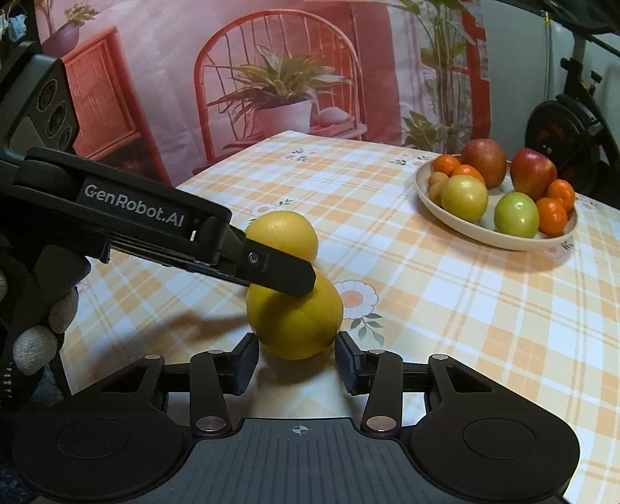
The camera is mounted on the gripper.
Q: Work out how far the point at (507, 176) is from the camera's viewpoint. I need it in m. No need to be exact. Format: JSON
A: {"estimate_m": 0.29}
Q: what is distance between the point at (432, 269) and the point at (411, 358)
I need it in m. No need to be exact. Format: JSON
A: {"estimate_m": 0.08}
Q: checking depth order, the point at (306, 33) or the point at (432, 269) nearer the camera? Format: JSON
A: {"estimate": "point at (432, 269)"}
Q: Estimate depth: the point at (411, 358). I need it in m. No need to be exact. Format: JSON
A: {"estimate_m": 0.16}
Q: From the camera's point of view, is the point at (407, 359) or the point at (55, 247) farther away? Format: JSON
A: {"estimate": "point at (407, 359)"}
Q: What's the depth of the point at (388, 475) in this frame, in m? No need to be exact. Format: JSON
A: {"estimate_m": 0.04}
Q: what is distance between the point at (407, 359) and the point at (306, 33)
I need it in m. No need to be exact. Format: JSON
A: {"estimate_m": 0.70}
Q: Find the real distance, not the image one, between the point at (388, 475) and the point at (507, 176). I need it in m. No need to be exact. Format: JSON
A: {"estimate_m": 0.39}
